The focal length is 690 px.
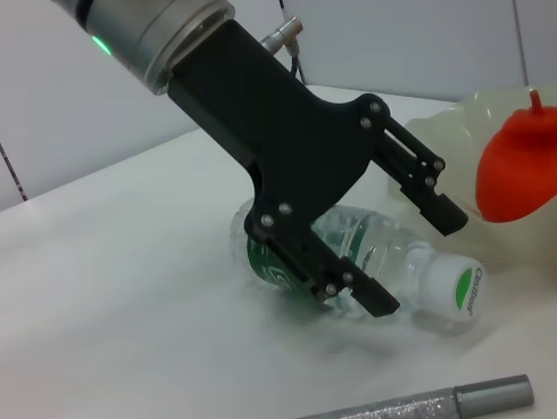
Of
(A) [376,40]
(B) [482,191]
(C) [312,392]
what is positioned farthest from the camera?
(A) [376,40]

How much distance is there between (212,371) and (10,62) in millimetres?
551

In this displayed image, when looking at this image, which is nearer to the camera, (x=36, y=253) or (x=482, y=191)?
(x=482, y=191)

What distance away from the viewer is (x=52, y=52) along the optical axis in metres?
0.82

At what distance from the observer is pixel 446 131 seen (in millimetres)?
509

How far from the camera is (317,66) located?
0.92 m

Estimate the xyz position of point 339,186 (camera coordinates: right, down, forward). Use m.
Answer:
(0.027, -0.010, 0.308)

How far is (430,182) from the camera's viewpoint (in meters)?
0.34

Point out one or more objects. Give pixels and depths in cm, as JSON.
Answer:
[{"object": "fruit plate", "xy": [452, 129], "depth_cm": 51.1}, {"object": "orange", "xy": [526, 163], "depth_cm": 41.3}]

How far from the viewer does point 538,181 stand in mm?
405

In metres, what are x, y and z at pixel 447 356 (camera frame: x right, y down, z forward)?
(0.085, 0.074, 0.349)

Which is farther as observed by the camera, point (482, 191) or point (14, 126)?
point (14, 126)

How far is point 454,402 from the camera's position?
0.30 meters

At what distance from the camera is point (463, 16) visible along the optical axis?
648 mm

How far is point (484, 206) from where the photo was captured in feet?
1.43

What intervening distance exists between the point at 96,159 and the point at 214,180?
9.32 inches

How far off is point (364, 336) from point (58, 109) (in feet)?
1.91

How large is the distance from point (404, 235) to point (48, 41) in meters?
0.59
